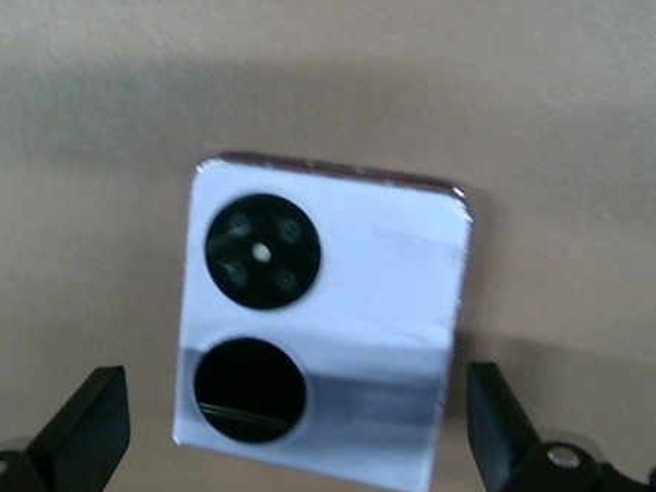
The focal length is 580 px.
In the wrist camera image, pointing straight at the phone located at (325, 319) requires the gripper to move up.
